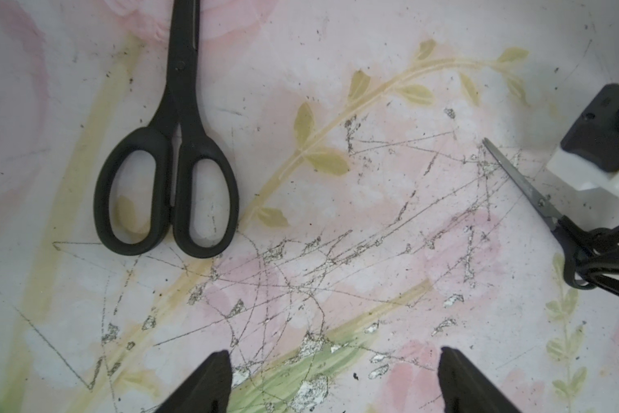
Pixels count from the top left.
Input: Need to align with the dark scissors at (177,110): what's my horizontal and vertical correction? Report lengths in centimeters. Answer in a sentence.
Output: Translate 8.7 centimeters to the left and 6.5 centimeters up.
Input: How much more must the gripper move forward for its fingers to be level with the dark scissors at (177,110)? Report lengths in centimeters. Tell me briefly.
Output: About 9.8 centimeters.
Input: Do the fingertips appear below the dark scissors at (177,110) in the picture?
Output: Yes.
